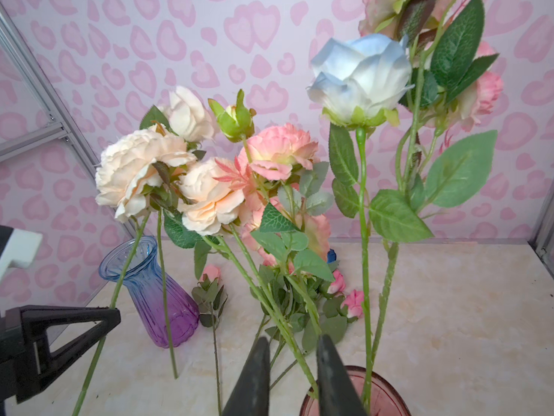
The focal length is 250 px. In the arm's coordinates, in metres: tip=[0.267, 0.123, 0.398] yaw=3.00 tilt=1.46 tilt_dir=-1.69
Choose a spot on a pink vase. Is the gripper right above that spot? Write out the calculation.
Pink vase: pixel (386, 401)
Where the gripper would land: below the image
Error right in the image ≈ 0.052 m
Error up in the image ≈ 0.049 m
Image right, in the arm's axes = (cos(yaw), sin(yaw)) = (cos(3.00), sin(3.00)) = (-0.990, 0.141)
Image up, in the arm's axes = (-sin(yaw), cos(yaw)) = (-0.141, -0.990)
Move = error right × image right + error up × image up = 0.052 × (-0.990, 0.141) + 0.049 × (-0.141, -0.990) = (-0.058, -0.041) m
Target = tip + move = (0.267, 0.123) + (-0.058, -0.041) = (0.209, 0.082) m
Length of the move = √((-0.058)² + (-0.041)²) = 0.071 m
Lined up (within 0.02 m)? 0.071 ≥ 0.02, so no
